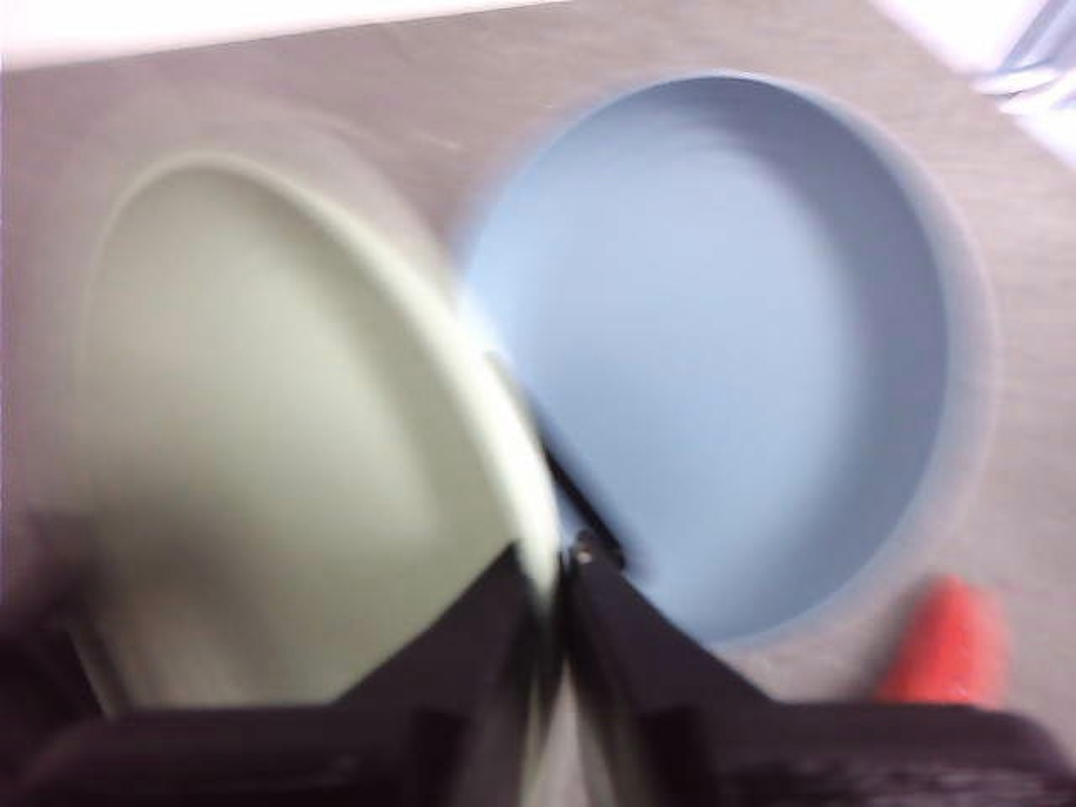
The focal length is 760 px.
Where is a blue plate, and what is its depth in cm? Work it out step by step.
Location: (740, 337)
Opposite edges: (611, 102), (886, 557)
Size in the image = √((886 − 611)² + (557 − 102)²) = 532 px
Physical size ≈ 17.3 cm
Depth = focal length × physical size ÷ size in the image = 760 × 17.3 ÷ 532 = 24.7 cm
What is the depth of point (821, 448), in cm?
25.4
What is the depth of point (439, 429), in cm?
14.1
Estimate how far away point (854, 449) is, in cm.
24.5
